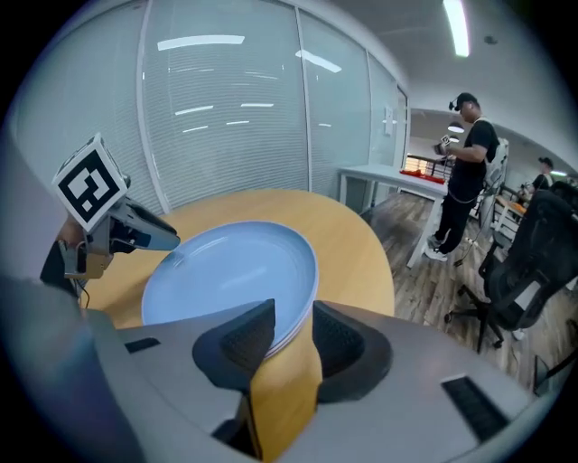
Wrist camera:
Q1. Which of the spot at (185, 249) or the spot at (287, 116) is the shorter distance from the camera?
A1. the spot at (185, 249)

Q2. The spot at (417, 201) is less than 130 centimetres from camera, true? (yes/no)
A2. no

Q3. Is the spot at (266, 176) in front of the spot at (349, 127), as seen from the camera? (yes/no)
A3. yes

Q4. So is the spot at (297, 172) further from the camera than 50 centimetres, would you say? (yes/no)
A4. yes

Q5. Checking: how far is the spot at (287, 116) from the spot at (297, 172)? Roughly is fine. Write numbers in words.
A5. forty-six centimetres

Q6. Please tell me the depth of the spot at (368, 216) as seen from the camera. Roughly is fine. Write numbers in words.
A6. one hundred ninety-eight centimetres

